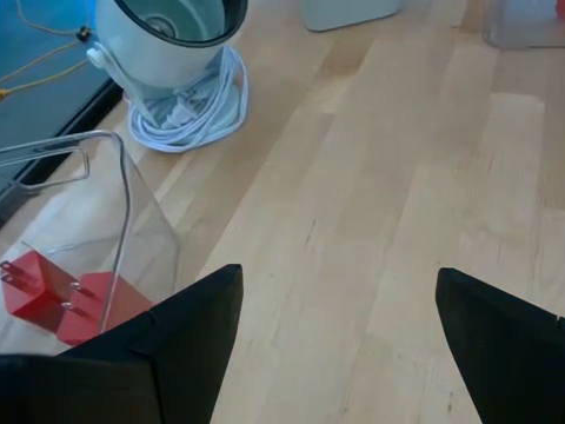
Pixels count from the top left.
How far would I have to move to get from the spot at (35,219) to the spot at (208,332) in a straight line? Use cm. ~39.5 centimeters
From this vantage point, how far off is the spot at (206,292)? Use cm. Close to 8.6 centimeters.
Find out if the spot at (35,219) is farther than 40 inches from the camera No.
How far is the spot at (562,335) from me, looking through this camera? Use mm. Roughly 64 millimeters from the viewpoint.
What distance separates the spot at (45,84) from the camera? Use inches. That's 96.3 inches.
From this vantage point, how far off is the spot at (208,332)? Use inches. Close to 3.2 inches.
